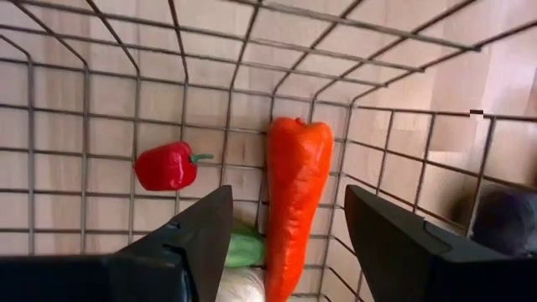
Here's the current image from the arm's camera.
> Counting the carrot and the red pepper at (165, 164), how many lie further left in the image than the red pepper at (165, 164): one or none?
none
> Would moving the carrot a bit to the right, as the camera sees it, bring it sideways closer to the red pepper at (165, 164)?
no
